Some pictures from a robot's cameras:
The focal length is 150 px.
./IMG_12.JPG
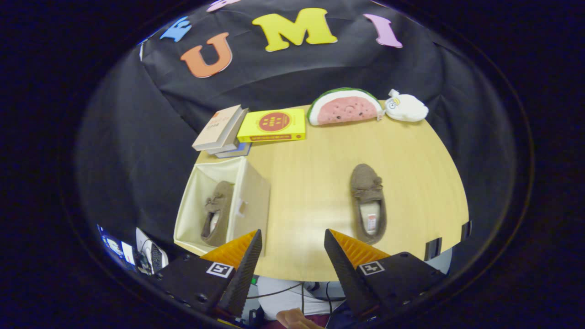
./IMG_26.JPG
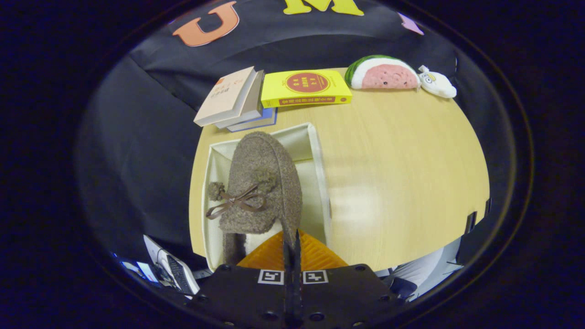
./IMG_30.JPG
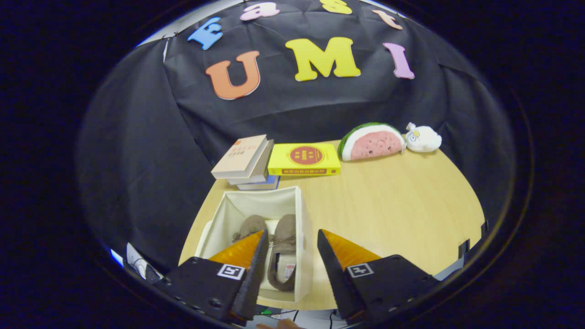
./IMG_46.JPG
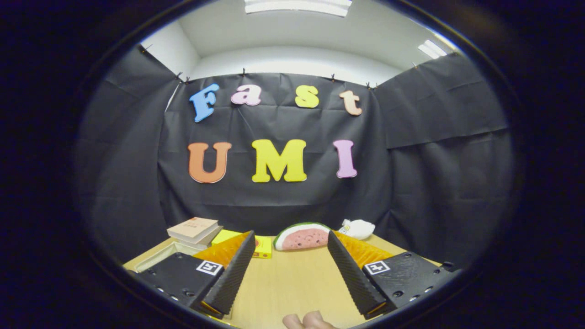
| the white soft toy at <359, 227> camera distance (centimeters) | 64 |
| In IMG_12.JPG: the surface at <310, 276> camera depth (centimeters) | 27 |
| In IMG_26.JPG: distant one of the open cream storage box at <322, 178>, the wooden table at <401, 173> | wooden table |
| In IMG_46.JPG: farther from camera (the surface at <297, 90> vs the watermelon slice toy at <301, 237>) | surface at <297, 90> |
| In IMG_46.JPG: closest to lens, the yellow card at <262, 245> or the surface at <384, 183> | yellow card at <262, 245> |
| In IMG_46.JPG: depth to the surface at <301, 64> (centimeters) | 117 |
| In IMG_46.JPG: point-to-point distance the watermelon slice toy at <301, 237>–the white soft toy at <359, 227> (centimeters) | 30 |
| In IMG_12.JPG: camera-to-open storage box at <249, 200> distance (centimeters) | 31 |
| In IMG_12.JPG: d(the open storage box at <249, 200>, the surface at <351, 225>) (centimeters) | 26 |
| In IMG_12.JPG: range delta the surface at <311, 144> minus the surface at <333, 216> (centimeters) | 17 |
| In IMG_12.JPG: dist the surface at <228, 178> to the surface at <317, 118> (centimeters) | 40 |
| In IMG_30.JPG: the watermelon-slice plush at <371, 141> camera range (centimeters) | 51 |
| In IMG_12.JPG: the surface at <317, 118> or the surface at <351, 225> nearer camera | surface at <351, 225> |
